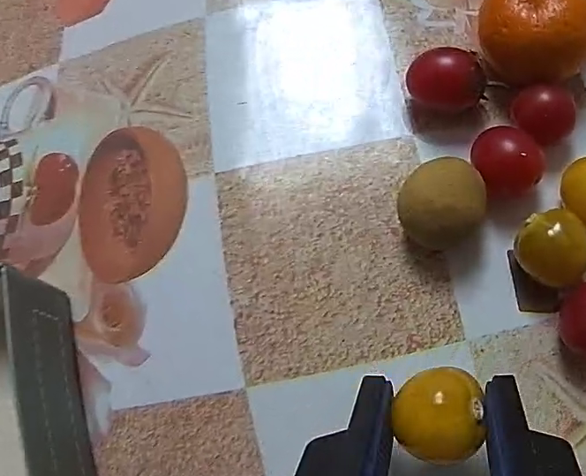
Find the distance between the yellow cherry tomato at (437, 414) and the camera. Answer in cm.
10.5
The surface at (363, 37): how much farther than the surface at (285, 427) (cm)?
3.5
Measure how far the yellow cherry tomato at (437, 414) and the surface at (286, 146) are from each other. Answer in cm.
9.7
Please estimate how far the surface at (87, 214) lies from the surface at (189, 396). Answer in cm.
7.0
